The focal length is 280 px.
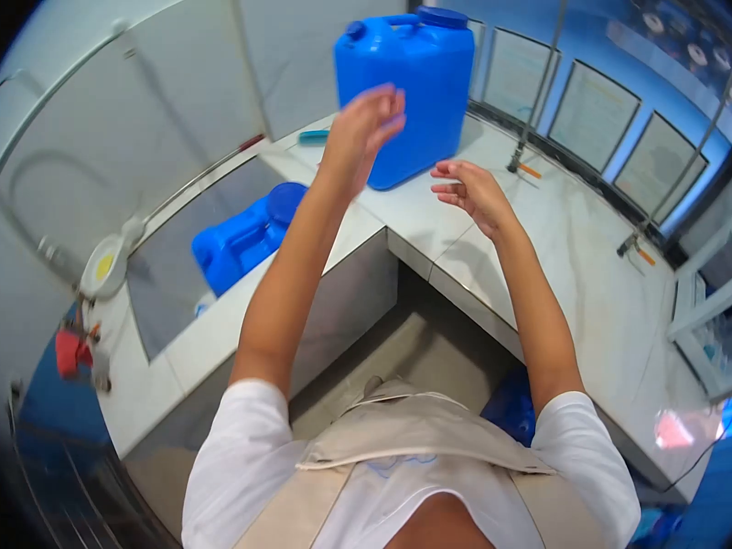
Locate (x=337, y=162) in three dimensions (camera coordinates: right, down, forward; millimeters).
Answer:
(-28, -107, 257)

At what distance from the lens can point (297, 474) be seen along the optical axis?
178mm

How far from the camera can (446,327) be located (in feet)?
4.522

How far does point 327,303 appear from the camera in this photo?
2.320ft

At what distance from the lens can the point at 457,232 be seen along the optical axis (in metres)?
0.615

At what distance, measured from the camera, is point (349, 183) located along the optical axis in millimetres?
276

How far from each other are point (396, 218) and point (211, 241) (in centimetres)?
42.8

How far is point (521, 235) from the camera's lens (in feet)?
1.025

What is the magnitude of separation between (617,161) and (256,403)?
1027 millimetres

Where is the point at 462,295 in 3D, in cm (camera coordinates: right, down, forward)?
(20.5, 4.5, 57.8)

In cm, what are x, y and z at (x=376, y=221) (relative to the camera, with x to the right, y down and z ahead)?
(2.3, -12.4, 65.0)

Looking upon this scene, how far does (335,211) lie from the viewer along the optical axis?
28.4 centimetres

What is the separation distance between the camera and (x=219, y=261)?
55.7 cm

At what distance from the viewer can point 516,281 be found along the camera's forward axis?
32.4 cm
